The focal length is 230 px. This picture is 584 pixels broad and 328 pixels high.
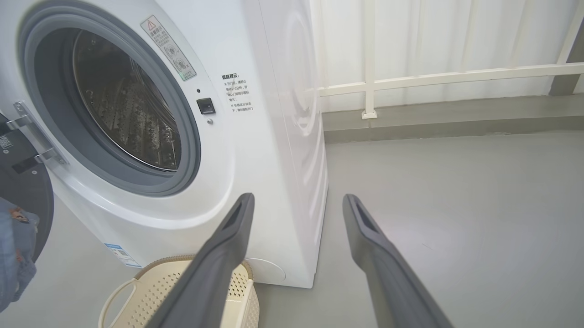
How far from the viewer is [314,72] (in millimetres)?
573

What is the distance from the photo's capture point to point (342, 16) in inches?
35.02

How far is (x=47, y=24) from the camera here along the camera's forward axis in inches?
11.17

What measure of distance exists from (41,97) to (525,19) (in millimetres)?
1434

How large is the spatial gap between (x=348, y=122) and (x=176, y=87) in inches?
34.33

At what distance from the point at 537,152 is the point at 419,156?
0.40 metres

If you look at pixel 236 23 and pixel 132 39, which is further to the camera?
pixel 132 39

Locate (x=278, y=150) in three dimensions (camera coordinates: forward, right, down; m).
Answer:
(0.308, -0.015, -0.019)

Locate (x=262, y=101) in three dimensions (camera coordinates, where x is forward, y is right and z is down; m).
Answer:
(0.269, -0.033, -0.076)

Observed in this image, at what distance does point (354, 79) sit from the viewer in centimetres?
100.8

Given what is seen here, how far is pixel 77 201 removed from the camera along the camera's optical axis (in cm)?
49.6

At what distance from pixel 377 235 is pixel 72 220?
136.8 cm

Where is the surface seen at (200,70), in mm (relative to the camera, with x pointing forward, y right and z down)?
(280, -113, -119)

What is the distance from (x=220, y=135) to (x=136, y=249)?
462mm

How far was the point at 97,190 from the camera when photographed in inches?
19.06

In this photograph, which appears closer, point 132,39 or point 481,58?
point 132,39

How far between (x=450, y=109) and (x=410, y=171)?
0.46 metres

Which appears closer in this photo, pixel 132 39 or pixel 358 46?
pixel 132 39

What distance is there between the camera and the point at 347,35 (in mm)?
920

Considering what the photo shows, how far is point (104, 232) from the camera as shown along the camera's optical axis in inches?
22.01

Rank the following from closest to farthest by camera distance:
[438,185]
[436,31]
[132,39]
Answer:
[132,39], [438,185], [436,31]

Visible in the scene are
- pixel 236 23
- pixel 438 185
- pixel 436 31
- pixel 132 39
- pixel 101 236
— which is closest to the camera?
pixel 236 23

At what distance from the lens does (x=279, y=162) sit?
316 millimetres
